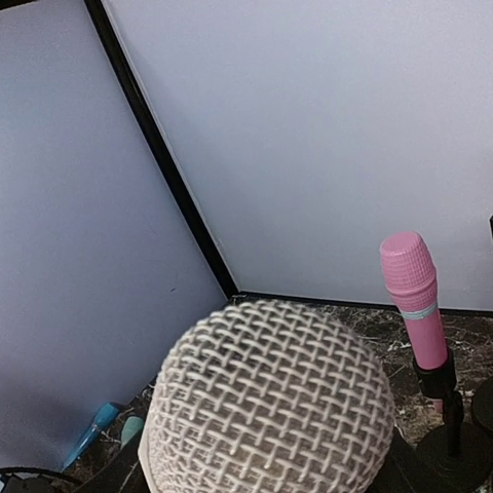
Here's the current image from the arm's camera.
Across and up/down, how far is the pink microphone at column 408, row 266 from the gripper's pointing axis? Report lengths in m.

Shift 0.109 m right and 0.037 m down.

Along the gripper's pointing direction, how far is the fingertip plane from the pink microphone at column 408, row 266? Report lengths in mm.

The pink microphone at column 408, row 266: 163 mm.

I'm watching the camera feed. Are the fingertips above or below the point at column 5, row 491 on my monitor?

In the shot, the fingertips are above the point at column 5, row 491.

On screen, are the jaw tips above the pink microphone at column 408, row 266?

No.

